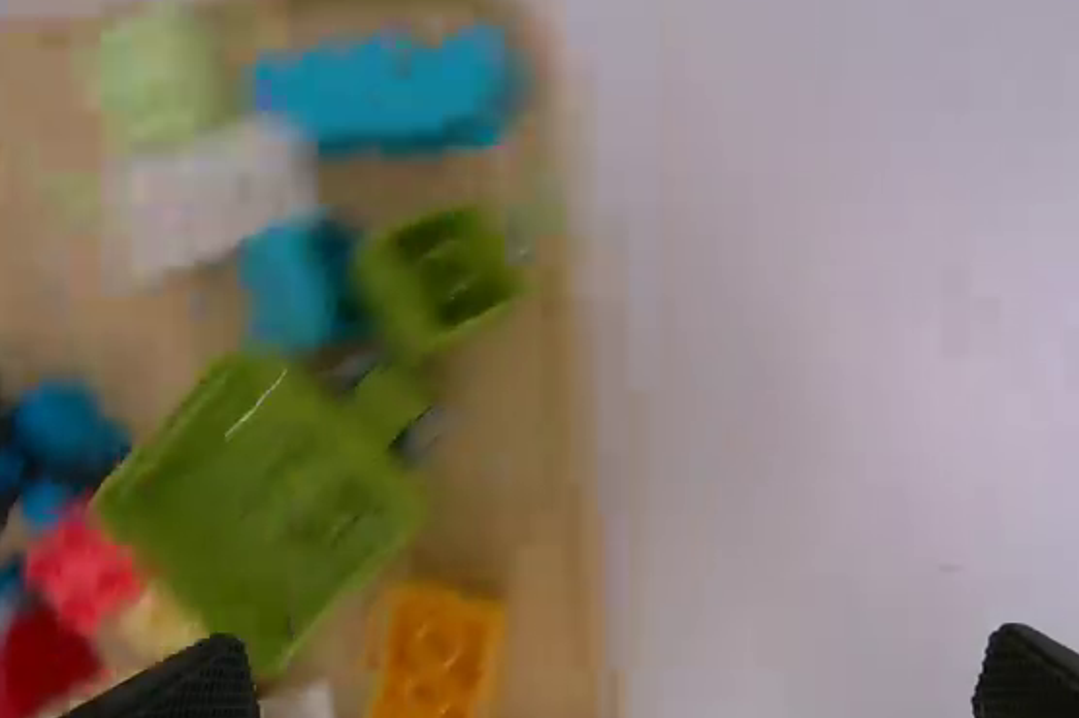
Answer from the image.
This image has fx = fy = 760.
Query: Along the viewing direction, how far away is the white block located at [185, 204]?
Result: about 21.6 centimetres
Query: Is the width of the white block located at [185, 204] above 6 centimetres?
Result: nope
